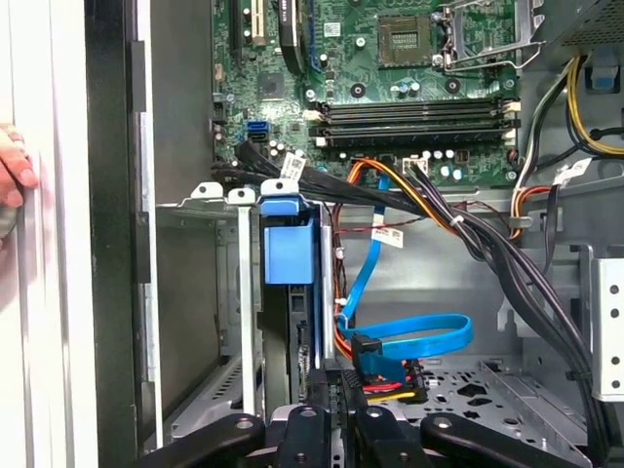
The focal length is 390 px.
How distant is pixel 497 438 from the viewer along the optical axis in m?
0.099

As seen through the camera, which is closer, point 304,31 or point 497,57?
point 304,31

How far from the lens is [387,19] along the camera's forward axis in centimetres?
31.0

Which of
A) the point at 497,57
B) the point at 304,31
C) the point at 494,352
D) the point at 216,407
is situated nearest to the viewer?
the point at 216,407

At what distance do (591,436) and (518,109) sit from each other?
0.715 feet

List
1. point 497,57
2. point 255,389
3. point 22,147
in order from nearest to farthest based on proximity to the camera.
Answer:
point 255,389
point 497,57
point 22,147

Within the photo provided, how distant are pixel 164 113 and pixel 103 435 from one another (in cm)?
16.6

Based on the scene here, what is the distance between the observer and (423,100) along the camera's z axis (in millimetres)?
305

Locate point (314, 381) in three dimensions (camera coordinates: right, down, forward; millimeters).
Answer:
(2, 55, 148)

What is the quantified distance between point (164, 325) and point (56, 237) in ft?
0.705

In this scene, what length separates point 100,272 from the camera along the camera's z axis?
0.551ft

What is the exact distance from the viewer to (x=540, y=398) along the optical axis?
0.856ft

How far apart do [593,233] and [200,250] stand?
256mm

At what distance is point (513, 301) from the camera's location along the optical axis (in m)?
0.210

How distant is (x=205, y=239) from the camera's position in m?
0.308

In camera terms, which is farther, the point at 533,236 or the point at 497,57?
the point at 497,57

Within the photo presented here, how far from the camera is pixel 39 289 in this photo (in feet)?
1.180

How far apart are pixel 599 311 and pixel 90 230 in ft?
0.729

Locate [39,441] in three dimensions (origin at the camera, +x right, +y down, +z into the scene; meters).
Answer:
(-0.254, 0.191, 0.360)

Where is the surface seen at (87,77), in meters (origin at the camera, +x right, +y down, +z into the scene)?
(-0.097, -0.070, 0.168)

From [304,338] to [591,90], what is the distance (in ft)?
1.018

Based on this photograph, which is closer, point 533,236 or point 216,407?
point 216,407

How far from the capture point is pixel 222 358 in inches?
13.18
